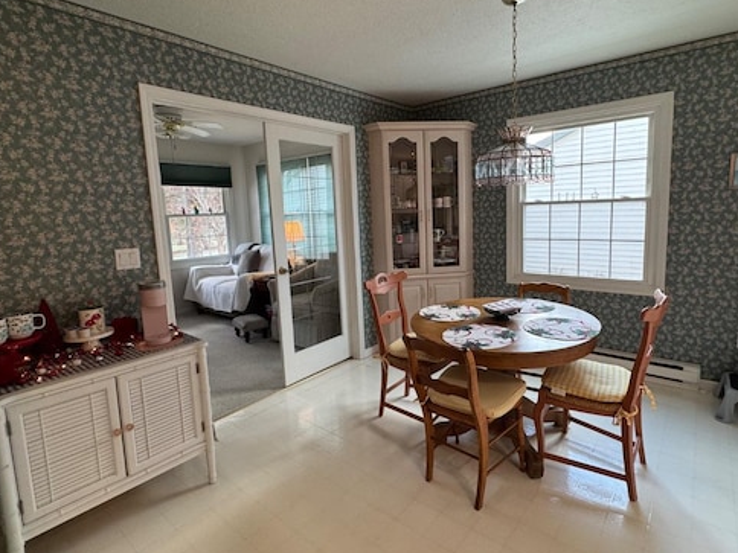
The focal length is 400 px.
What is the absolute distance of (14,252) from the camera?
83.2 inches

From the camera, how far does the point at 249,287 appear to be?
5161 millimetres

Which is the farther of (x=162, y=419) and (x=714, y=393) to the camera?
(x=714, y=393)

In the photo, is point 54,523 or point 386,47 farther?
point 386,47

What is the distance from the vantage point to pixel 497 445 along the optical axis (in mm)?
2411

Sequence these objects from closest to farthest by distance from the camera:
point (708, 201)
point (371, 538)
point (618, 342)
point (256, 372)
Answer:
1. point (371, 538)
2. point (708, 201)
3. point (618, 342)
4. point (256, 372)

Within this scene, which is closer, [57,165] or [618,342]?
[57,165]

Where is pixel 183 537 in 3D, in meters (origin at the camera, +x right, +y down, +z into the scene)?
(-0.83, 1.18, 1.99)

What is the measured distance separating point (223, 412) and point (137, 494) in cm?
84

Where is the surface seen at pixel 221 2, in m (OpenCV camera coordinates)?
(-0.76, -1.45, 2.12)

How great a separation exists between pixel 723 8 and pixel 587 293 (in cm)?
212

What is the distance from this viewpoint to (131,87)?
2400 mm

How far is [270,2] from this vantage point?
6.94 feet

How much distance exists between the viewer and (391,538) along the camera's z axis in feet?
6.06

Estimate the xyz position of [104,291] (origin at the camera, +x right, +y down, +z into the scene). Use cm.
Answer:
(-147, 8, 241)

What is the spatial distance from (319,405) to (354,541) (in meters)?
1.32

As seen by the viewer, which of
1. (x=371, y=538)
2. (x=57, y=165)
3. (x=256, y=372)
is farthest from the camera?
(x=256, y=372)

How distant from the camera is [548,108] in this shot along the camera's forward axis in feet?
10.8

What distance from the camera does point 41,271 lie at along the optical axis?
7.21 feet

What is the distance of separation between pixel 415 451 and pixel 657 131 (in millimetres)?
2876

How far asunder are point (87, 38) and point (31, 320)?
1.49 metres

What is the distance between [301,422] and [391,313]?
986mm

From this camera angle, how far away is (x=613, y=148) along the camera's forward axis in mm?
3054
